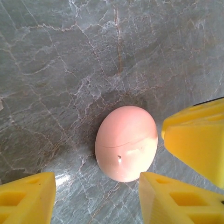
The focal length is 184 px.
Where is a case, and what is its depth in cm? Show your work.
Location: (127, 142)
Edges: (117, 181), (134, 106)
Apparent size = √((134 - 117)² + (181 - 106)²) = 77 px
Physical size ≈ 4.8 cm
Distance = focal length × physical size / apparent size = 184 × 4.8 / 77 = 11.5 cm
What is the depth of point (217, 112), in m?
0.122
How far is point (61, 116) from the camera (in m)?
0.102
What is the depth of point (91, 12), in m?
0.108
